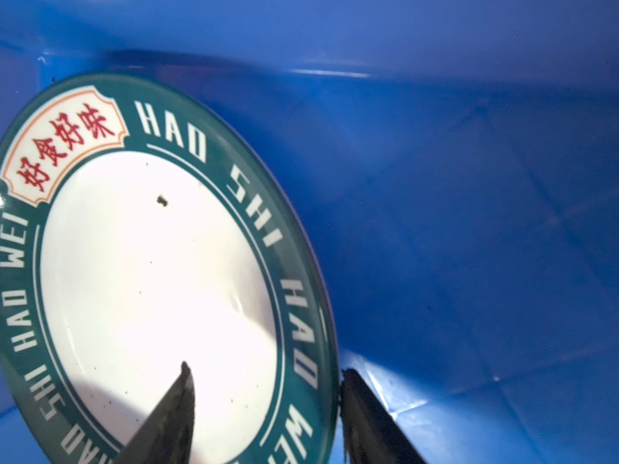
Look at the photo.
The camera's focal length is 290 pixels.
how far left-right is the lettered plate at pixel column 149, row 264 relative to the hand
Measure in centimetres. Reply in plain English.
The sideways correction needed to align the end effector with the lettered plate at pixel column 149, row 264 is 5.2 cm to the left.
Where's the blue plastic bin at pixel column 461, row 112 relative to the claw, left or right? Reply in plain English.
For alignment with the blue plastic bin at pixel column 461, row 112, the direction of travel is right.
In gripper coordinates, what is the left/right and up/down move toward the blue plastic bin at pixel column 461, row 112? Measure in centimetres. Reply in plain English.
The alignment correction needed for the blue plastic bin at pixel column 461, row 112 in gripper coordinates is 5.8 cm to the right and 7.7 cm up.
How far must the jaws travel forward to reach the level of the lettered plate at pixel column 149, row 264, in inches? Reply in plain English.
Projected onto the approach axis, the distance from the fingertips to the lettered plate at pixel column 149, row 264 comes to 1.8 in.
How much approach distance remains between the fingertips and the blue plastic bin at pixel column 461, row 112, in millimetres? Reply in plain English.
The approach depth from the fingertips to the blue plastic bin at pixel column 461, row 112 is about 27 mm.
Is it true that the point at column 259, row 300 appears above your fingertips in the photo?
Yes.
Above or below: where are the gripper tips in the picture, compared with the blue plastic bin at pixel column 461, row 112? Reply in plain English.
The gripper tips appear below the blue plastic bin at pixel column 461, row 112 in the picture.
